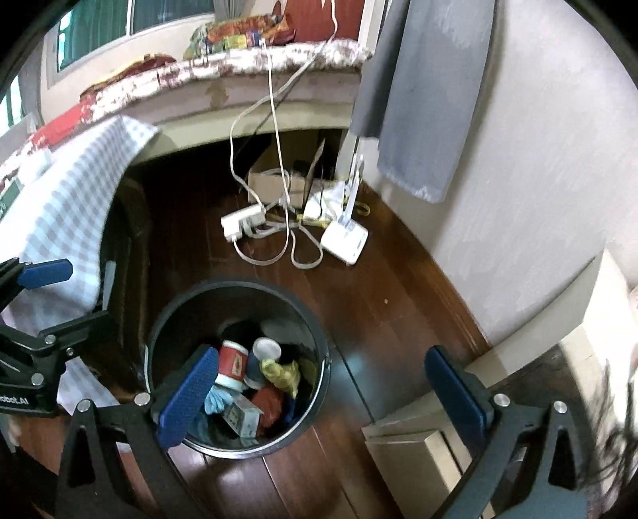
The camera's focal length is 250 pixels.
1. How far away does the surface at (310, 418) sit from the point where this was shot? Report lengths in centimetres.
23.0 centimetres
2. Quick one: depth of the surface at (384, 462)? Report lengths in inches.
12.7 inches
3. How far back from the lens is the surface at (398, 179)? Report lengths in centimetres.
40.1 centimetres
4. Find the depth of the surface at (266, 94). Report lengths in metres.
0.516 metres
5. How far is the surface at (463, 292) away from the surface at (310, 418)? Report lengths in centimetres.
50.8 centimetres
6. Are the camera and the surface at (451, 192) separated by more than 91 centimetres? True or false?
false
